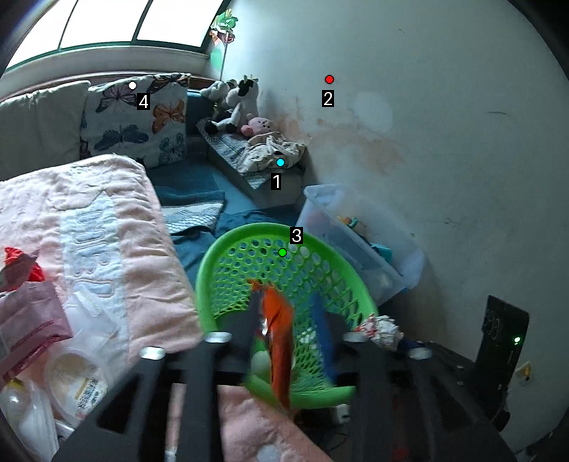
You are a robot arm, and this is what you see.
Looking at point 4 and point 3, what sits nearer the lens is point 3.
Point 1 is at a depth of 88 cm.
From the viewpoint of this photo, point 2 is 78 cm away.
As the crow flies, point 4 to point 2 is 90 cm.
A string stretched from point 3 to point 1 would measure 61 cm.
